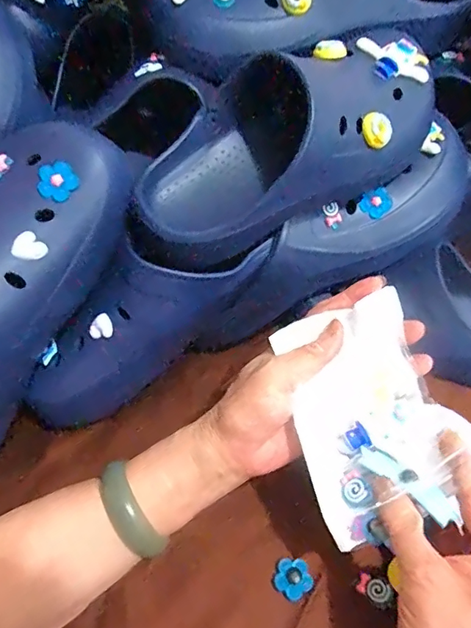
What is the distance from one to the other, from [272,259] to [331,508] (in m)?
0.188

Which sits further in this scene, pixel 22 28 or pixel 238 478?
pixel 22 28

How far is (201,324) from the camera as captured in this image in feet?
1.313

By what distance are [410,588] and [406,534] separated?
0.026 meters

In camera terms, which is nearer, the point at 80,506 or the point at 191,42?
the point at 80,506

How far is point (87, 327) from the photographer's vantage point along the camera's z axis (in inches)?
14.25

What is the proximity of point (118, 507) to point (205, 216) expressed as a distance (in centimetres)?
21.2

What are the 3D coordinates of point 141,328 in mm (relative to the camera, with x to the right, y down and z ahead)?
(-74, 11, 380)

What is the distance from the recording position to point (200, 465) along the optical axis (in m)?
0.312

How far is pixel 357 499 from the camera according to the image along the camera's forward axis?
0.288 meters

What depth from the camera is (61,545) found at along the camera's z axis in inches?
11.52

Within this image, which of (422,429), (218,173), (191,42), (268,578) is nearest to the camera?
(422,429)

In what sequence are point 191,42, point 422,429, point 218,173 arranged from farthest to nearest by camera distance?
point 191,42 > point 218,173 > point 422,429

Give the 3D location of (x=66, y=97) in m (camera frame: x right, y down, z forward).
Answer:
(-0.170, -0.217, 0.484)

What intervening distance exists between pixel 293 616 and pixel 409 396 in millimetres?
163

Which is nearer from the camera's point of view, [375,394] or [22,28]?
[375,394]

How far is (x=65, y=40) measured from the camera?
0.477 meters

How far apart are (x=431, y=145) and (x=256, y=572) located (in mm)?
354

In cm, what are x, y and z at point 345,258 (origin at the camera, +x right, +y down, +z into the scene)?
(9.0, -4.6, 39.6)

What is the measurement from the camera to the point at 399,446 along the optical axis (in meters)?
0.298

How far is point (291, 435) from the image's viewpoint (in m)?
0.314

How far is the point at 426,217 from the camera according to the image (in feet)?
1.309

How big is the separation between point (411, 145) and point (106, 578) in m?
0.383
